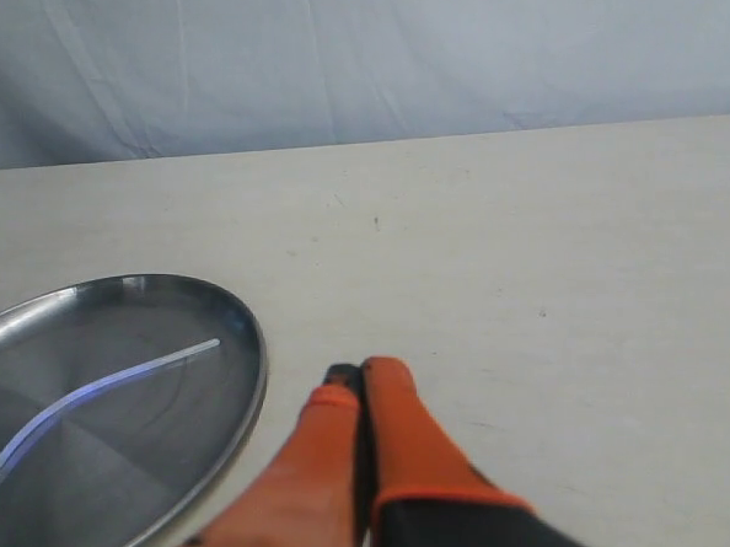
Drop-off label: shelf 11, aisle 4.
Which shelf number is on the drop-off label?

The label says shelf 11.

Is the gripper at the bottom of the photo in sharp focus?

No, it looks blurry.

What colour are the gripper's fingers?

The gripper's fingers are orange with some black parts.

For the stick at (102, 386) and pixel (470, 145), which is farther from the camera?

pixel (470, 145)

Find the real distance, not the image one, between the stick at (102, 386) and the plate at (242, 355). Give it in centimetres.

9.2

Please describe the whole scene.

A round metal plate sits at the left of a pale tabletop, with a thin, slightly bent stick or tube lying on it. The rest of the table is mostly bare, and a cloth-like backdrop hangs behind it. The robot's gripper reaches in from the bottom of the view.

